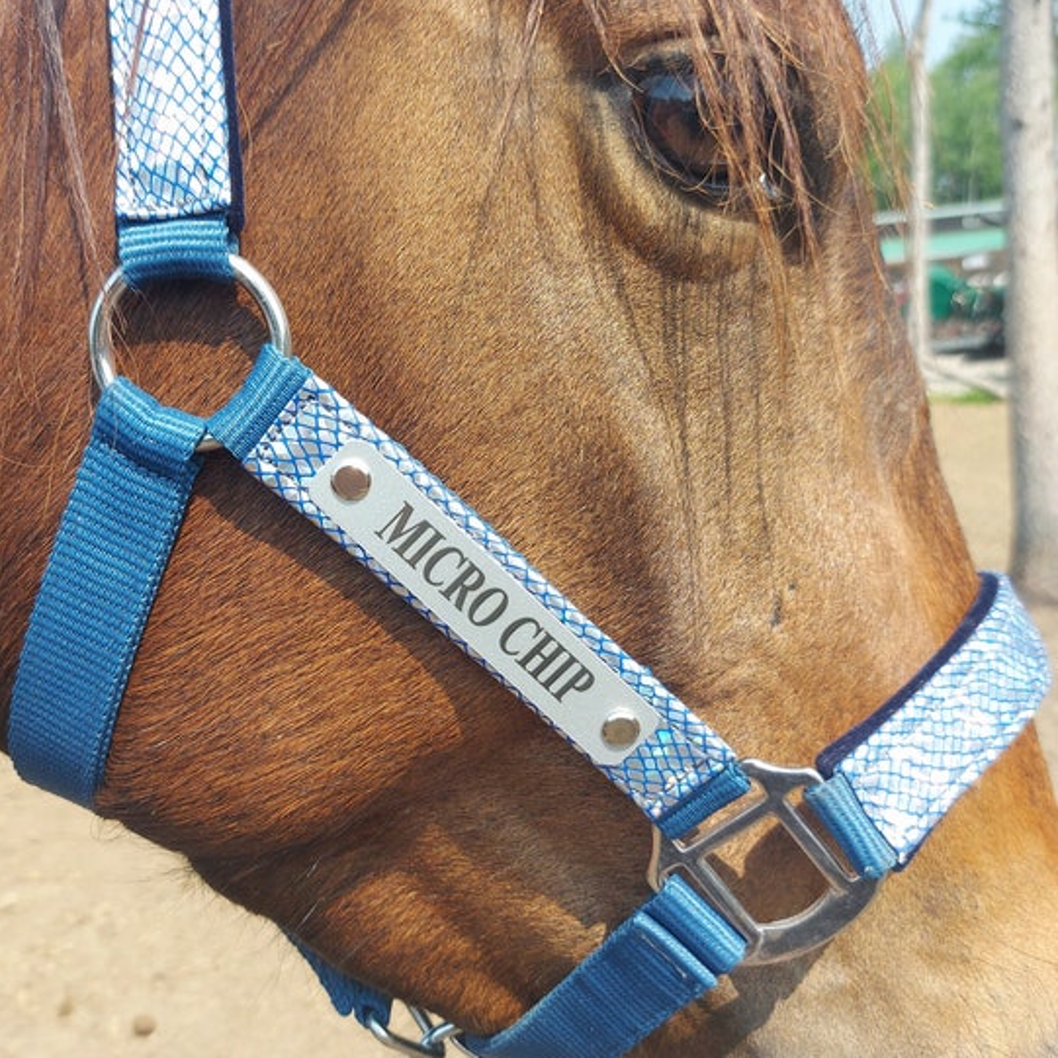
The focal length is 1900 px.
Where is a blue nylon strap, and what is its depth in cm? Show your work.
Location: (98, 591)
Endpoints: (44, 787), (153, 399)
Apparent size = sqrt((153 - 44)^2 + (787 - 399)^2) = 403 px
Physical size ≈ 10.3 cm
Depth = focal length * physical size / apparent size = 1900 * 10.3 / 403 = 48.6 cm
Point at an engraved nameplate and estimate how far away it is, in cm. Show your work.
Location: (482, 603)
Endpoints: (329, 462), (642, 744)
Apparent size = sqrt((642 - 329)^2 + (744 - 462)^2) = 421 px
Physical size ≈ 10.7 cm
Depth = focal length * physical size / apparent size = 1900 * 10.7 / 421 = 48.3 cm
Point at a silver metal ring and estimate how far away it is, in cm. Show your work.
Location: (122, 288)
Endpoints: (88, 337), (282, 308)
Apparent size = sqrt((282 - 88)^2 + (337 - 308)^2) = 196 px
Physical size ≈ 5.0 cm
Depth = focal length * physical size / apparent size = 1900 * 5.0 / 196 = 48.5 cm
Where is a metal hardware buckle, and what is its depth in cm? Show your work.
Location: (802, 837)
Endpoints: (656, 832), (845, 925)
Apparent size = sqrt((845 - 656)^2 + (925 - 832)^2) = 211 px
Physical size ≈ 5.5 cm
Depth = focal length * physical size / apparent size = 1900 * 5.5 / 211 = 49.5 cm
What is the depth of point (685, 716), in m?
0.49
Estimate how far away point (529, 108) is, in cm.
47.9
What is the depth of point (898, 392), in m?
0.52
